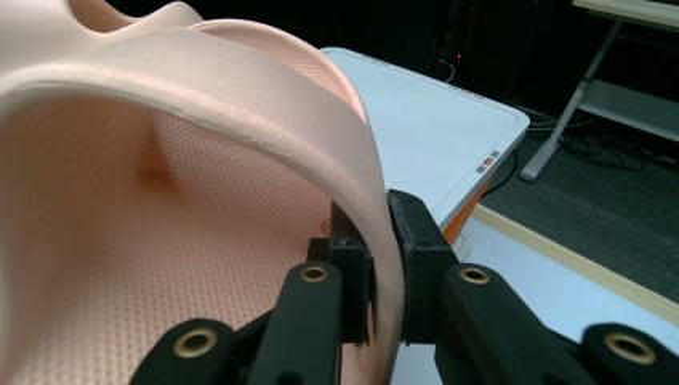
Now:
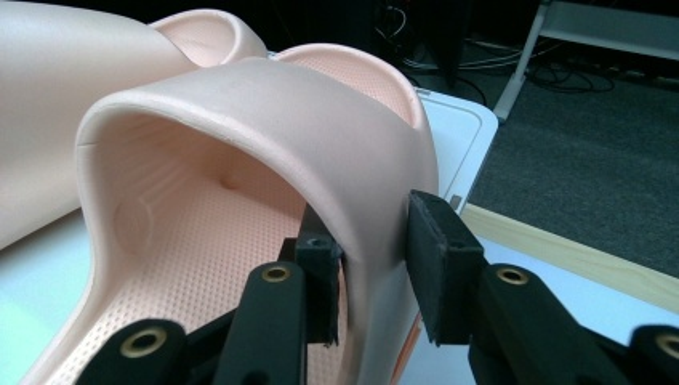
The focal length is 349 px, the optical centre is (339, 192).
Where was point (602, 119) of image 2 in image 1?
[630, 196]
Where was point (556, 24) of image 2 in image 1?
[594, 100]
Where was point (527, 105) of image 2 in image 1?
[557, 169]
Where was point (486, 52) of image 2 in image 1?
hidden
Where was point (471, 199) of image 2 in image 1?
hidden
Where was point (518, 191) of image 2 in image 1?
hidden
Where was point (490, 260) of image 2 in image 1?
[507, 250]
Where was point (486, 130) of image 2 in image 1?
[521, 124]
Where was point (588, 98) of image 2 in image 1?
[618, 174]
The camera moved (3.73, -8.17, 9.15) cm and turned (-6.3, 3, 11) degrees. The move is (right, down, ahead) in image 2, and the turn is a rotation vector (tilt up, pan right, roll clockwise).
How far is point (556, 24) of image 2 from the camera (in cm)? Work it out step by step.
In image 1: (594, 100)
Lens distortion: small
Corrected for the turn = (594, 100) rotated by (6.3, -3, -11) degrees = (551, 15)
Shift in y = 15 - 24 = -9 px, too small to triangulate
Estimated depth ~ 153.2 cm
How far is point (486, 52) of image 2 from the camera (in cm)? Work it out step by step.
In image 1: hidden, so can't triangulate
Estimated depth ~ 198.3 cm
